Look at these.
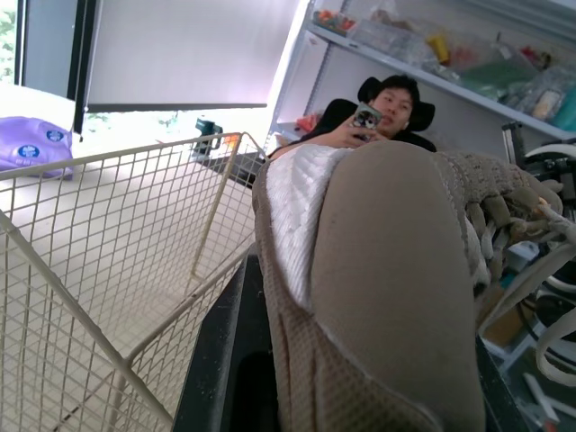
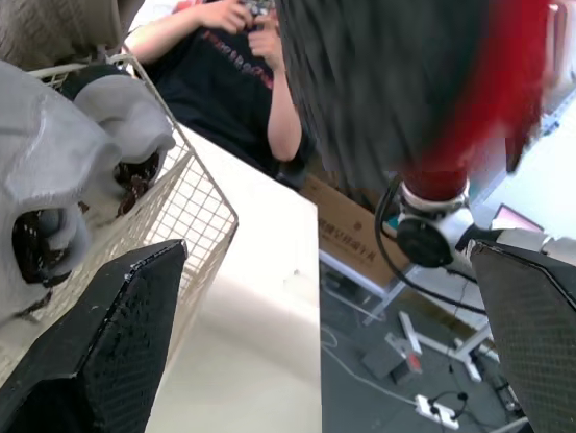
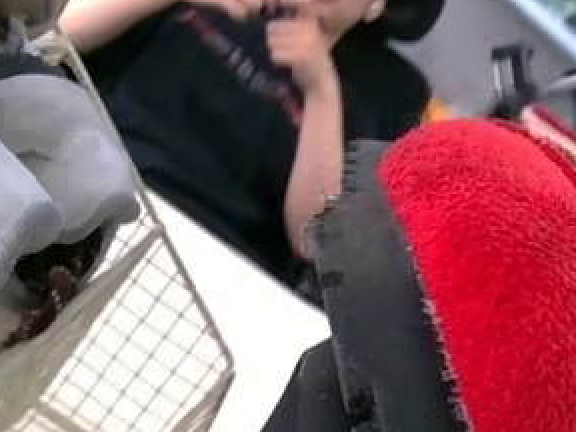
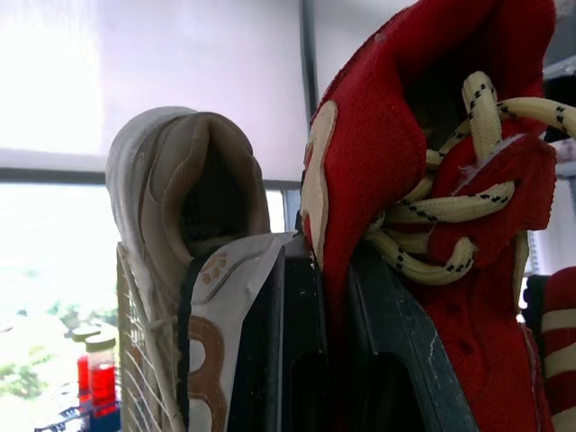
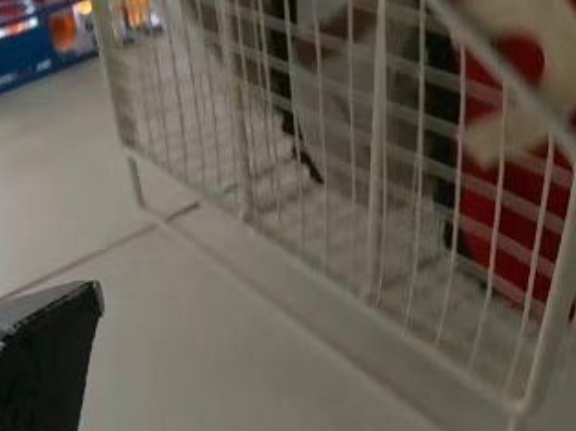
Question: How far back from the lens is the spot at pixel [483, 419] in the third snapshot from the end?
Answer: 5.9cm

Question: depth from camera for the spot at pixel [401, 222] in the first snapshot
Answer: 6.4cm

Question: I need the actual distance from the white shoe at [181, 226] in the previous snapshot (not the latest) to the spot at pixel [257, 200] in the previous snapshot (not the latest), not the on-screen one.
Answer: 4.8cm

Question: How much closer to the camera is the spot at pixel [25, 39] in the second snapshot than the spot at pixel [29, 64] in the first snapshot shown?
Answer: 66.9cm

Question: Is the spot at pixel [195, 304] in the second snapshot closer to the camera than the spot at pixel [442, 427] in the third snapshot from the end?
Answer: no

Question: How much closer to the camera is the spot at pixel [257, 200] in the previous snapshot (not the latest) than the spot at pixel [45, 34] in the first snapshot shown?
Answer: 64.7cm

